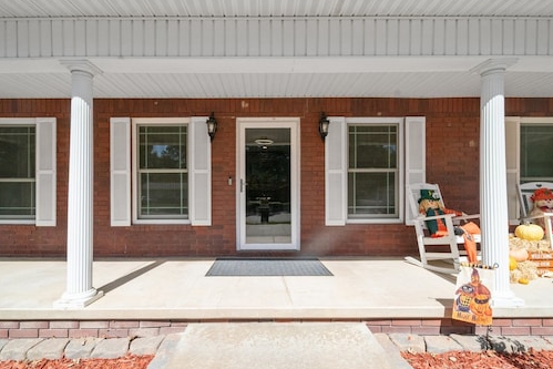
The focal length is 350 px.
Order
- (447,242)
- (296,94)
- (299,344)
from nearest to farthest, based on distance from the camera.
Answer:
1. (299,344)
2. (447,242)
3. (296,94)

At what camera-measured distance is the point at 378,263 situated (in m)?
4.57

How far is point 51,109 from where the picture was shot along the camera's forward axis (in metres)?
5.13

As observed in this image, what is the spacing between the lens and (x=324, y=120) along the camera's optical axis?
498 cm

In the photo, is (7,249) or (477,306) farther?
(7,249)

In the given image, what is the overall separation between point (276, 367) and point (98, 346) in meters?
1.55

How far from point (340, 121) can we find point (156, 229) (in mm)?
3099

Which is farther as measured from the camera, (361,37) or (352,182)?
(352,182)

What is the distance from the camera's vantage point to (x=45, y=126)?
16.8 feet

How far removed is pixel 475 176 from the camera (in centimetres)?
515

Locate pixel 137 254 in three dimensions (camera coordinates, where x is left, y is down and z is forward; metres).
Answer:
(2.02, 1.02, 5.04)

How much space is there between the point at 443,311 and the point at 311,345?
3.97 ft

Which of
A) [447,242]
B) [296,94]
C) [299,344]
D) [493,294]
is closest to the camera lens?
[299,344]

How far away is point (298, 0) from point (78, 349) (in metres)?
3.29

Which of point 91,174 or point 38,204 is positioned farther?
point 38,204

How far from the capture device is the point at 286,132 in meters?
5.25

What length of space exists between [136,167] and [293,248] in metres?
2.61

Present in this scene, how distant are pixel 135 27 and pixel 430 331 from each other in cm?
365

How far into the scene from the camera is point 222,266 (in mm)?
4398

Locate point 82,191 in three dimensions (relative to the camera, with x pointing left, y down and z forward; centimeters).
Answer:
(170, 6, 306)

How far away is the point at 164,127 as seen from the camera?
5297 mm

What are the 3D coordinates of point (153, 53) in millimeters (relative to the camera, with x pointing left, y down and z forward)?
(1102, -1164, 3206)

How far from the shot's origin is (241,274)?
3.99 meters
